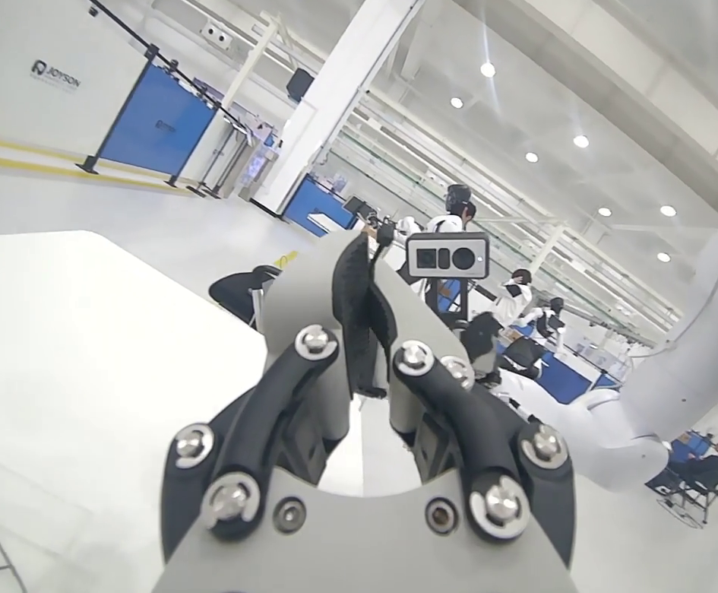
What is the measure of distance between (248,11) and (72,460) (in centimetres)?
590.0

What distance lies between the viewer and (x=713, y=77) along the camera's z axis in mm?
2880

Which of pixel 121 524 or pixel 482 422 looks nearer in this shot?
pixel 482 422

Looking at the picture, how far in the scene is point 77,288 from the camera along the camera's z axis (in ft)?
1.663

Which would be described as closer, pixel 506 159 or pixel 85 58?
pixel 85 58

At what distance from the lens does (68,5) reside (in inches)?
70.24

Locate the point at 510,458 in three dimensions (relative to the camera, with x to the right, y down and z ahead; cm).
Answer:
(2.9, 3.1, 7.1)

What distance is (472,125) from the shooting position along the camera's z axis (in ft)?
17.132

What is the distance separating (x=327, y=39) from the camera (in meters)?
4.629

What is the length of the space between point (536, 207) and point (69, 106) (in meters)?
5.619

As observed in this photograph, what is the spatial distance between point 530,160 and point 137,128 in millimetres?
5152

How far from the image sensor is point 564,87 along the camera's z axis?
12.842 feet

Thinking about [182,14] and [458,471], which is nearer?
[458,471]

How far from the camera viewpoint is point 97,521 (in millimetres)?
270

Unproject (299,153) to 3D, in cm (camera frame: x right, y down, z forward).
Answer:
(-69.1, -166.5, 411.3)

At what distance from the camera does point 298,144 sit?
408.5cm

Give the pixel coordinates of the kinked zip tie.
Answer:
(11,566)

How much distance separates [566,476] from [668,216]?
6291 millimetres
